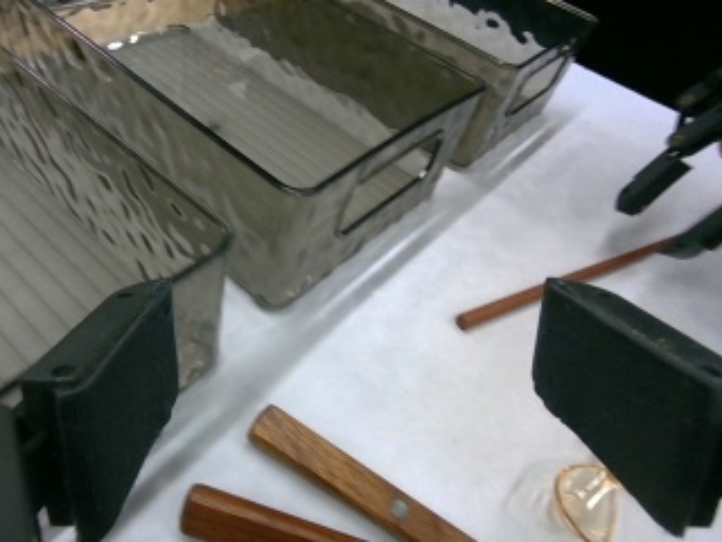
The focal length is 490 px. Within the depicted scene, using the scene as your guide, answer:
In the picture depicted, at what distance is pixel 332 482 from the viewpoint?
17.6cm

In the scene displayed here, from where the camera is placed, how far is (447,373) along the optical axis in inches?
9.17

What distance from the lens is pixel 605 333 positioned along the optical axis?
0.082 m

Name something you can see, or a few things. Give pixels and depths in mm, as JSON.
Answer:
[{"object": "bench", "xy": [425, 373], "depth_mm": 230}]

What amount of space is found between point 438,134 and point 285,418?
15.6 cm

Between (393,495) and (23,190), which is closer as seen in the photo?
(393,495)

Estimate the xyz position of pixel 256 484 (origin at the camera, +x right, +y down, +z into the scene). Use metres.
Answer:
(-0.039, 0.079, 0.178)

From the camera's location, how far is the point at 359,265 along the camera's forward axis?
0.866 feet

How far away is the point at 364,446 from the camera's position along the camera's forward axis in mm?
199

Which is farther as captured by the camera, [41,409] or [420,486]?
[420,486]

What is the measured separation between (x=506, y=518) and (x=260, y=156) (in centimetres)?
22.9

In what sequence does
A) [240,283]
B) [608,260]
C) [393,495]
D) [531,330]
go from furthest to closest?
[608,260] > [531,330] > [240,283] > [393,495]

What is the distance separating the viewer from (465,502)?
0.641 ft

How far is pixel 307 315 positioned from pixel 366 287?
37 mm

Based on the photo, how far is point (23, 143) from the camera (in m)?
0.225

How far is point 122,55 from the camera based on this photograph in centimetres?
33.7

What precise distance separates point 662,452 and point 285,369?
0.522ft

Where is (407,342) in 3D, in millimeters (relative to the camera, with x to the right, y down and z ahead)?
(22, 34, 239)
